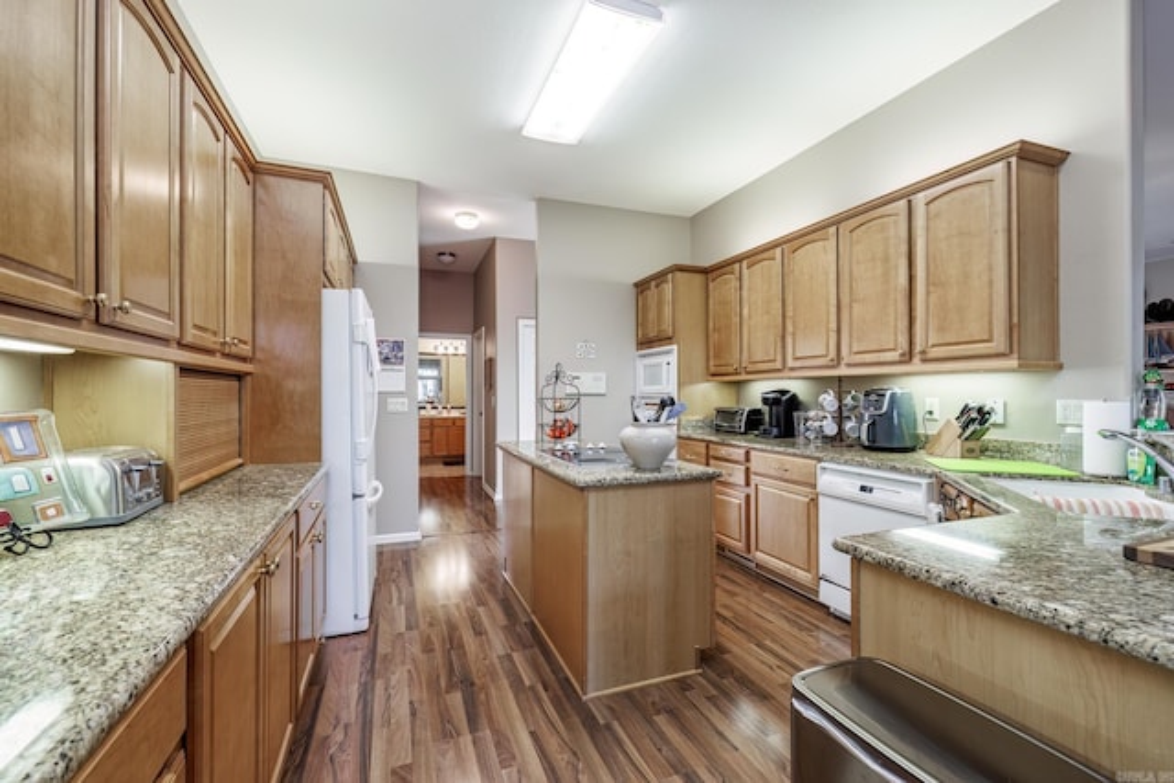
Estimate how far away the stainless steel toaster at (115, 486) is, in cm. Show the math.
Edges: (67, 463), (164, 463)
Actual size ≈ 25.0 cm
Size in the image = 164 - 67 = 97 px
Focal length ≈ 500 px
Distance = focal length * actual size / size in the image = 500 * 25.0 / 97 = 128.9 cm
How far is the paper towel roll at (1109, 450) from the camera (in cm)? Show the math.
Edges: (1107, 401), (1107, 477)
Actual size ≈ 29.9 cm
Size in the image = 477 - 401 = 76 px
Distance = focal length * actual size / size in the image = 500 * 29.9 / 76 = 196.7 cm
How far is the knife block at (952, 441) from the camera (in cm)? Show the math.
Edges: (927, 442), (981, 442)
Actual size ≈ 26.6 cm
Size in the image = 981 - 927 = 54 px
Distance = focal length * actual size / size in the image = 500 * 26.6 / 54 = 246.3 cm
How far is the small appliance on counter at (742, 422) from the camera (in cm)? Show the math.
Edges: (713, 420), (764, 421)
Actual size ≈ 39.1 cm
Size in the image = sqrt((764 - 713)^2 + (421 - 420)^2) = 51 px
Distance = focal length * actual size / size in the image = 500 * 39.1 / 51 = 383.3 cm
